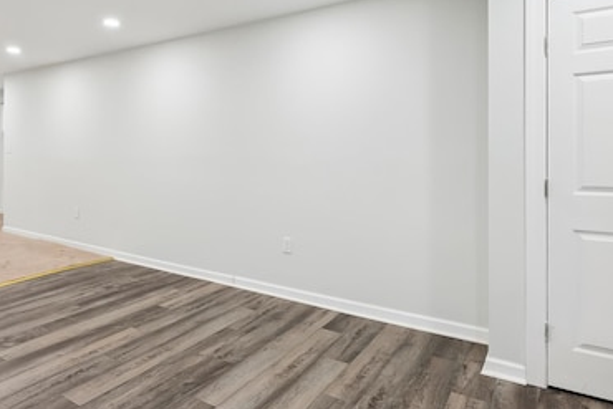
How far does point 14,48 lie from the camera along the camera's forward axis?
14.3 ft

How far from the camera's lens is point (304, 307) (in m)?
3.69

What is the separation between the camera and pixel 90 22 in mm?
3561

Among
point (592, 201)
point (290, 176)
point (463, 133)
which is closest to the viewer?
point (592, 201)

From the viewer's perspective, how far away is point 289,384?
99.5 inches

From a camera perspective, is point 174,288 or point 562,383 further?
point 174,288

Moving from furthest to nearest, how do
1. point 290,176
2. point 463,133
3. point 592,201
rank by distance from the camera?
point 290,176
point 463,133
point 592,201

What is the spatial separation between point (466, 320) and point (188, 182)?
2.73 m

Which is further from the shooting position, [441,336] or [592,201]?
[441,336]

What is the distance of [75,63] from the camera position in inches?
199

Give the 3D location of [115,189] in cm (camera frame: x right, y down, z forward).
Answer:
(-231, -18, 490)

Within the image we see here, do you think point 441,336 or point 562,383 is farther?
point 441,336

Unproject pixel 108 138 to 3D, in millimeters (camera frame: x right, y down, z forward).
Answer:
(-2412, -802, 4857)

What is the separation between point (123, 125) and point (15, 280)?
6.42ft

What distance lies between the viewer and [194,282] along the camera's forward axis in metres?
4.20

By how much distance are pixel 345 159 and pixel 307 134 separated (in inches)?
15.8

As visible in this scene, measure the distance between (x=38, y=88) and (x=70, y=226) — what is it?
2035 mm

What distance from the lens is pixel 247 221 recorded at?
401 centimetres

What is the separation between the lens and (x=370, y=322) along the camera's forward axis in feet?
11.4

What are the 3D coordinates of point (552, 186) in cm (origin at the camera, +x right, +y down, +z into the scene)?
(128, -12, 248)

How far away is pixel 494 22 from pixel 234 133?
2.33 m

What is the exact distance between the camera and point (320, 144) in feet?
11.7

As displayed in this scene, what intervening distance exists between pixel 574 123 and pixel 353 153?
1459mm
